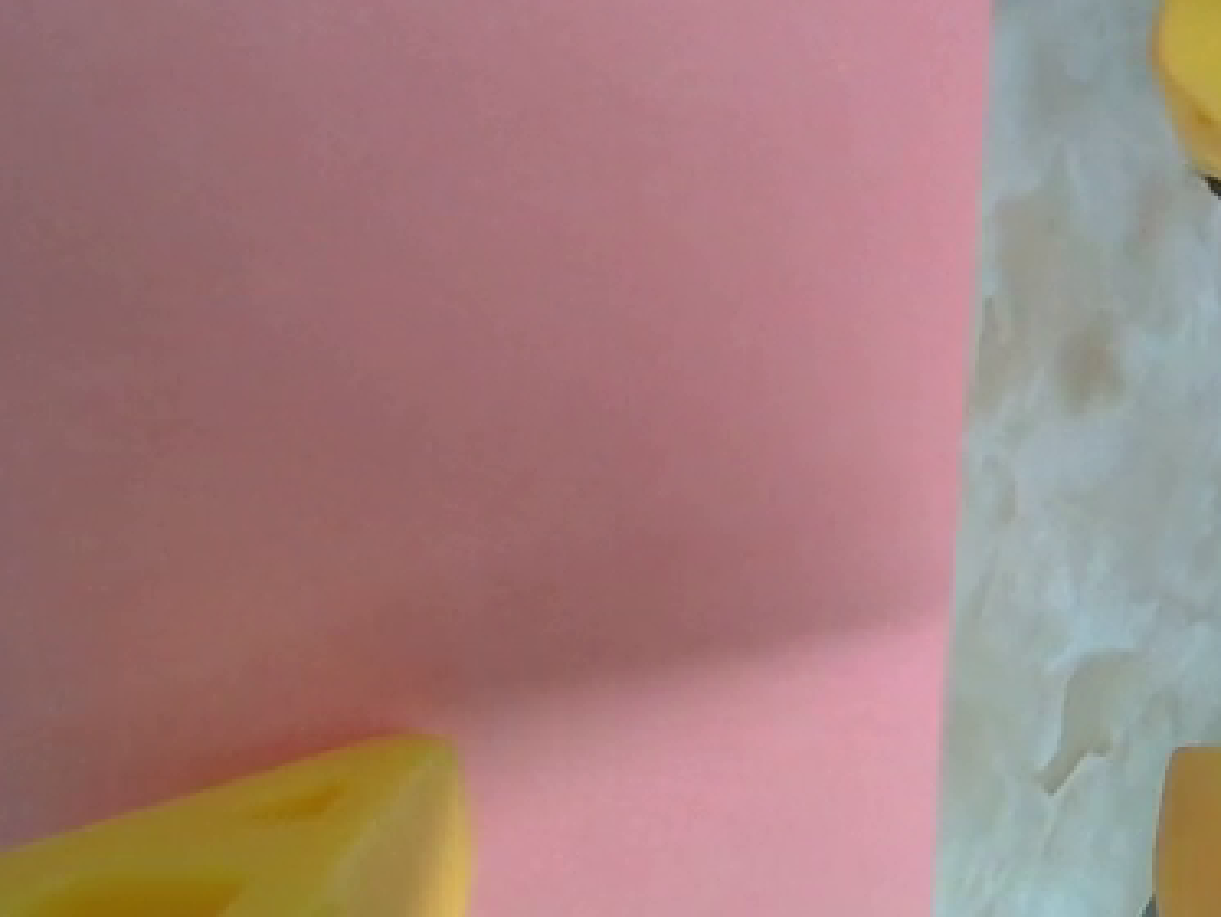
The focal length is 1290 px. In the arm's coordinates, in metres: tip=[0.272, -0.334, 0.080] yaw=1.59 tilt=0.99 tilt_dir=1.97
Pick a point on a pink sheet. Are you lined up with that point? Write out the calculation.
Pink sheet: at (400, 126)
Where the gripper would land if it went straight down: (294, 617)
Offset right in the picture: about -0.002 m
Offset up in the picture: about 0.049 m
Picture right, in the arm's axes = (cos(yaw), sin(yaw)) = (cos(1.59), sin(1.59)) = (-0.019, 1.000)
Picture up, in the arm's axes = (-sin(yaw), cos(yaw)) = (-1.000, -0.019)
Move = offset right * picture right + offset up * picture up = -0.002 * (-0.019, 1.000) + 0.049 * (-1.000, -0.019) = (-0.049, -0.003) m
Goal = tip + move = (0.272, -0.334) + (-0.049, -0.003) = (0.223, -0.337) m
Distance to move = sqrt((-0.049)^2 + (-0.003)^2) = 0.049 m
Lined up (within 0.02 m)? 0.049 >= 0.02, so no
